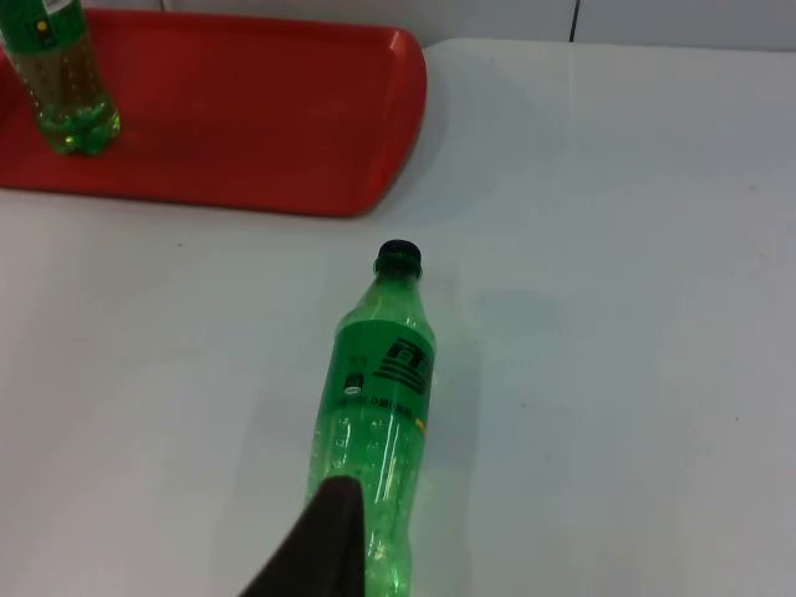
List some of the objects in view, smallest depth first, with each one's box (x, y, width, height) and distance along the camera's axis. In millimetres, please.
1. green plastic bottle: [307, 240, 128, 357]; 387 mm
2. green plastic bottle: [0, 0, 121, 154]; 543 mm
3. red tray: [0, 10, 427, 206]; 654 mm

